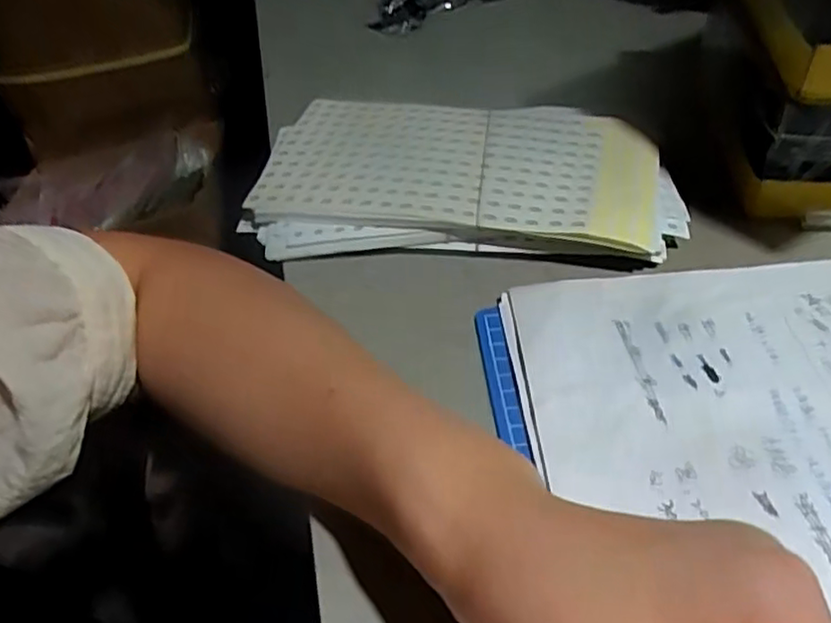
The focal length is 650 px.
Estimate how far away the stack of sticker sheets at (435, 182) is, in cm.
40.7
